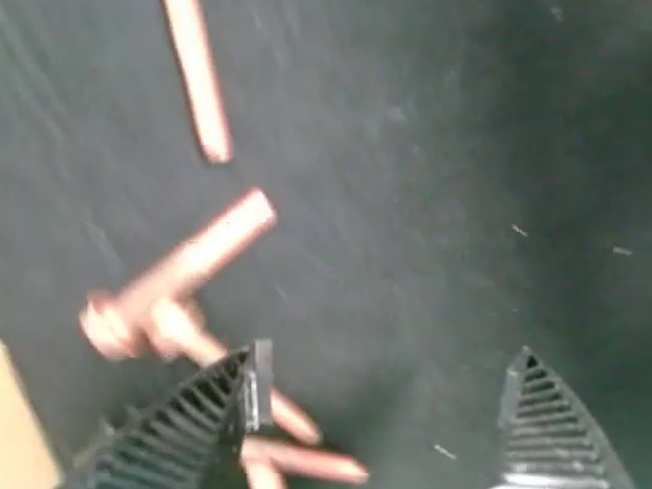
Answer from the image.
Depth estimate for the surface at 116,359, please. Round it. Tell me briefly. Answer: From where the picture was taken, the surface at 116,359 is about 20 cm away.
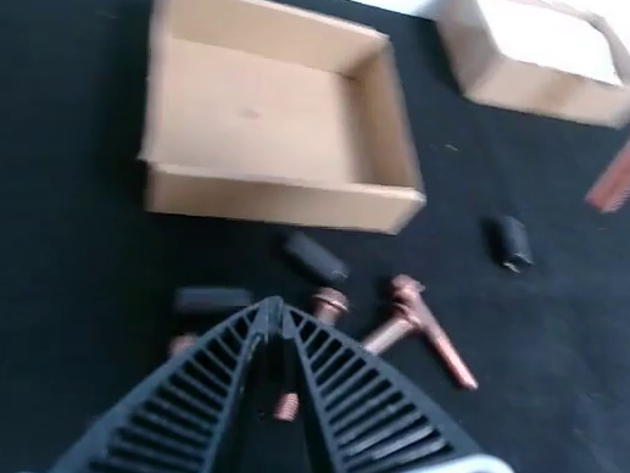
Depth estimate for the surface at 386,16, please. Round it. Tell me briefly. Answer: From where the picture was taken, the surface at 386,16 is about 51 cm away.
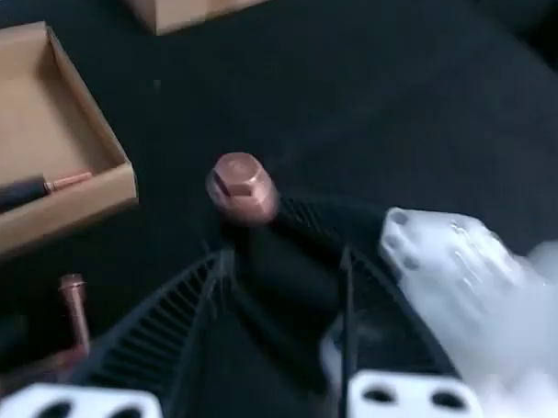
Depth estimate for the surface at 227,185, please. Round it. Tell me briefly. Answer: From where the picture was taken, the surface at 227,185 is about 15 cm away.
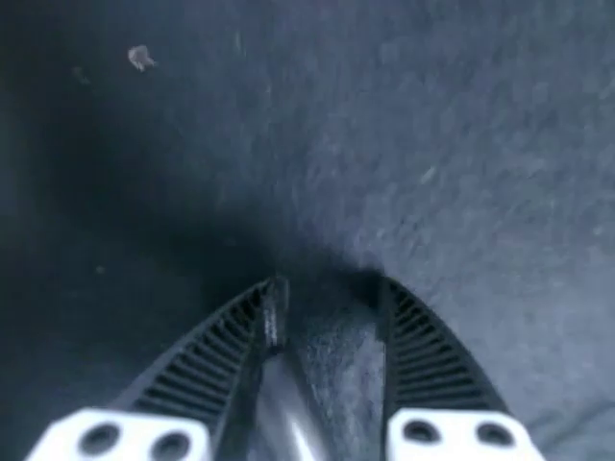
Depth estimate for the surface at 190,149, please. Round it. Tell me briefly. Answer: From where the picture was taken, the surface at 190,149 is about 12 cm away.
